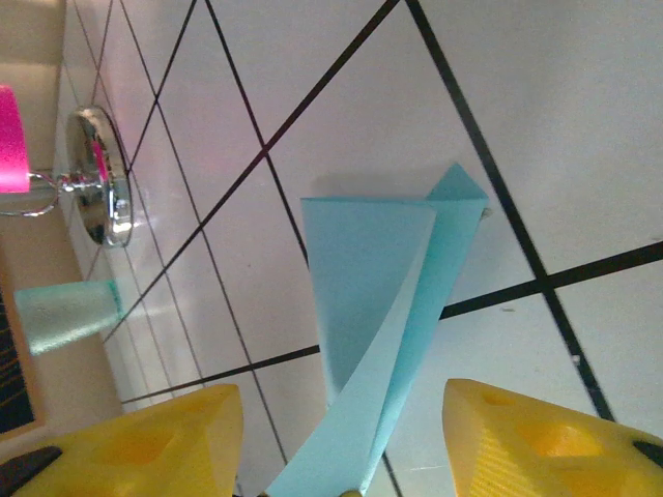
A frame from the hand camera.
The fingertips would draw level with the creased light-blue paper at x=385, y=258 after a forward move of 66 mm.
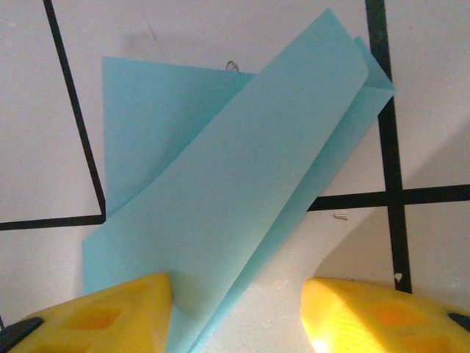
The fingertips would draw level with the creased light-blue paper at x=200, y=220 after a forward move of 7 mm.
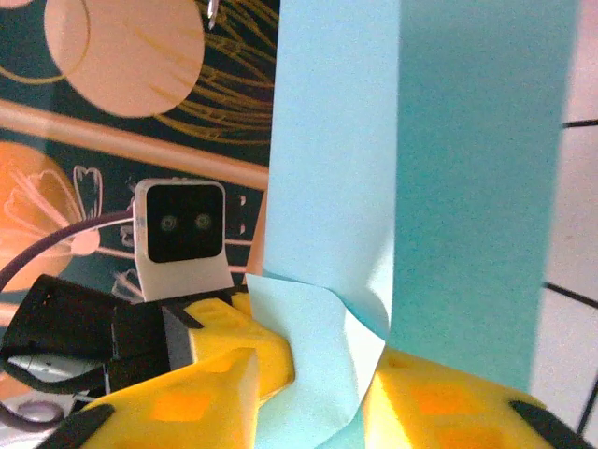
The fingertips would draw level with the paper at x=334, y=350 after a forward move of 11 mm.
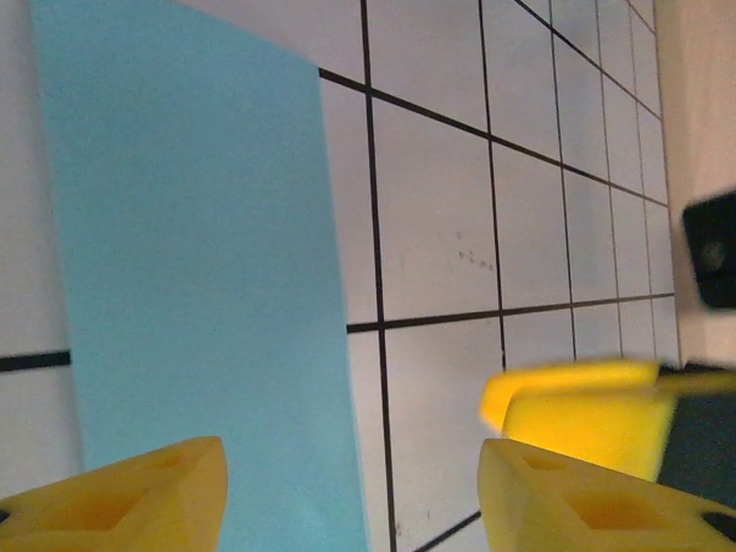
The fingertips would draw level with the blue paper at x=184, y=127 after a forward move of 83 mm.
